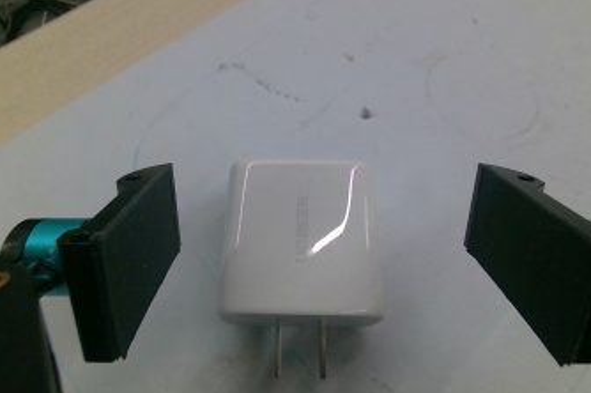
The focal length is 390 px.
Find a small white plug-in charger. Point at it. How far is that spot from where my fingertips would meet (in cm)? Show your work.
Where the fingertips would meet: pixel (321, 207), depth ≈ 11.4 cm
Small white plug-in charger: pixel (303, 277), depth ≈ 10.9 cm
Forward = object depth - fingertip depth = 10.9 - 11.4 = -0.5 cm
Right of the fingertips ≈ -0.5 cm
Down from the fingertips ≈ 1.9 cm
Total distance = sqrt(forward^2 + right^2 + down^2) = sqrt((-0.5)^2 + (-0.5)^2 + 1.9^2) = 2.0 cm
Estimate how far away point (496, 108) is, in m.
0.169
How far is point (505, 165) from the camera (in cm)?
15.6
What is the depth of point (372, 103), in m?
0.170
